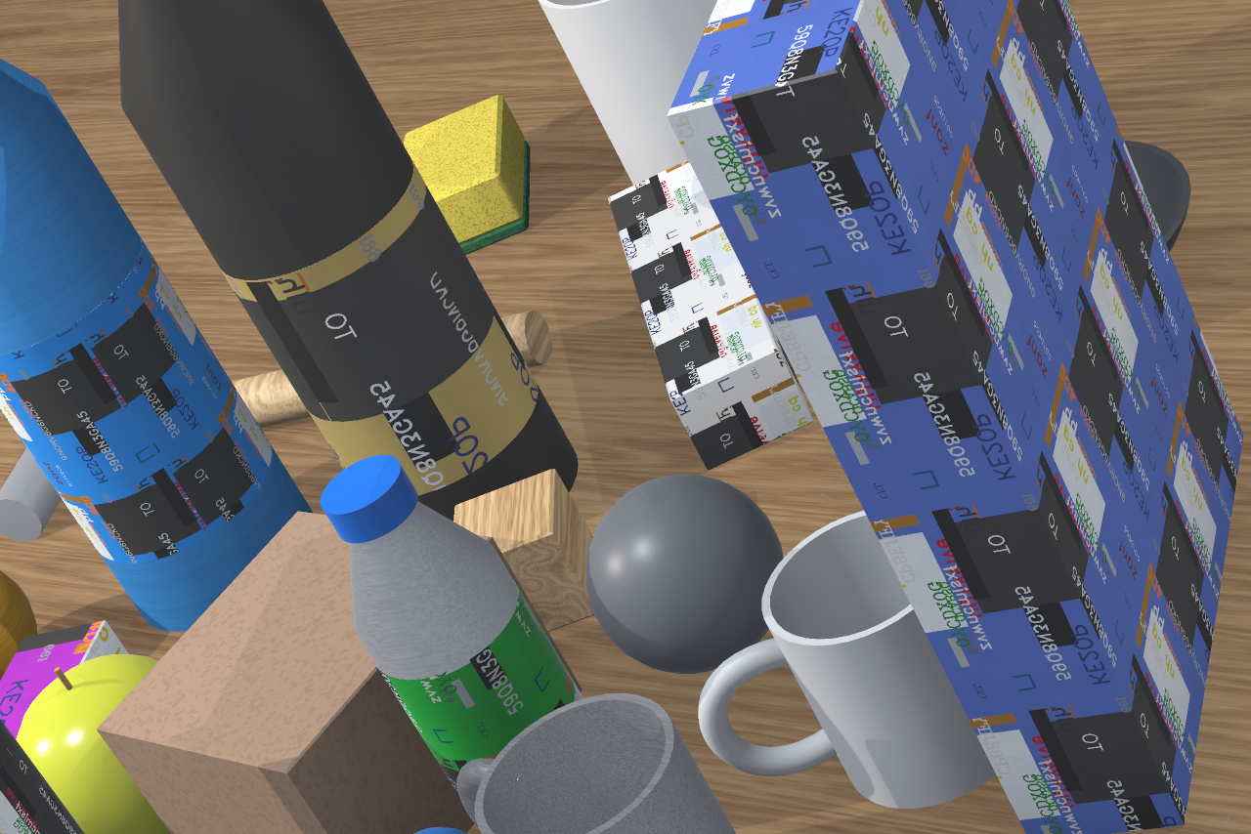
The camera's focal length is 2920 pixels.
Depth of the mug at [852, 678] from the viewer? 37.1 inches
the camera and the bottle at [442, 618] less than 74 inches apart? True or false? true
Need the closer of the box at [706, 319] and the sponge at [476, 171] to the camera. the box
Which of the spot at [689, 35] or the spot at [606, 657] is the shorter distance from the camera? the spot at [606, 657]
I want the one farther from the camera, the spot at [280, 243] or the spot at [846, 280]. the spot at [280, 243]
